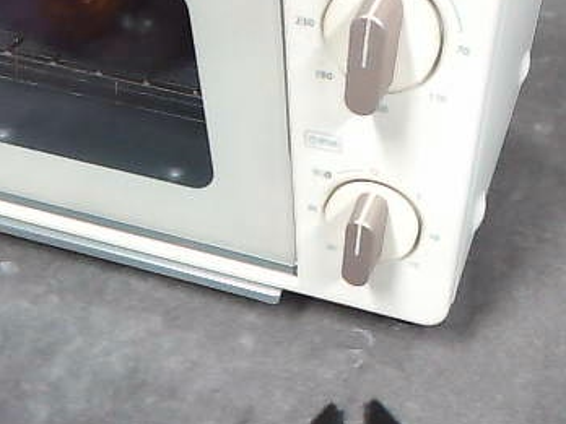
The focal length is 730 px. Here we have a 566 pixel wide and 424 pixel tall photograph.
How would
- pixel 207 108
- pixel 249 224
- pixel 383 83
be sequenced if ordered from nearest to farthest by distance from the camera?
1. pixel 383 83
2. pixel 207 108
3. pixel 249 224

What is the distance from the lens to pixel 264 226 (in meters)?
0.30

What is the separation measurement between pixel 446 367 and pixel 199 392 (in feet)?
0.35

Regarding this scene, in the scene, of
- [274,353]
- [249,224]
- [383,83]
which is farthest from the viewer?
[274,353]

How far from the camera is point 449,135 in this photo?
9.09 inches

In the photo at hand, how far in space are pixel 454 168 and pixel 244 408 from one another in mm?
136

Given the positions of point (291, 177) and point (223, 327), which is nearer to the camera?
point (291, 177)

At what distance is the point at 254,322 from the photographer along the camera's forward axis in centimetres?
33.6

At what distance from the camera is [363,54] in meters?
0.20

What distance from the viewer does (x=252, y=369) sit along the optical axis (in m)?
0.32

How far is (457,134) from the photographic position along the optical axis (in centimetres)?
22.9

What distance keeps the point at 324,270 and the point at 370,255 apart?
4.5cm

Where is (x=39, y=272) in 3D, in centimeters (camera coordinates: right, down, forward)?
(-11.7, 3.0, 36.7)

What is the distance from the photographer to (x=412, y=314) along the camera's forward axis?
0.29 m

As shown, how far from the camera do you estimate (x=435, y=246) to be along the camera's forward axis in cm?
26.6

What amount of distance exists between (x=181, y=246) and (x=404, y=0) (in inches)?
6.40

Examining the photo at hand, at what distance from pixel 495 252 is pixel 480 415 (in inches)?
3.87

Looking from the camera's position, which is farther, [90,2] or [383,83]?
[90,2]

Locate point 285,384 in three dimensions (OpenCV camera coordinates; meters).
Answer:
(0.001, 0.073, 0.309)

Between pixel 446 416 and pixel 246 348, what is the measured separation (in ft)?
0.30

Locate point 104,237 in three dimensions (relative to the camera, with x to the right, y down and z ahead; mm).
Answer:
(-79, 12, 337)

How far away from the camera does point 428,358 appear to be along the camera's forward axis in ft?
1.04

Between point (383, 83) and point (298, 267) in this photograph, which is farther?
point (298, 267)
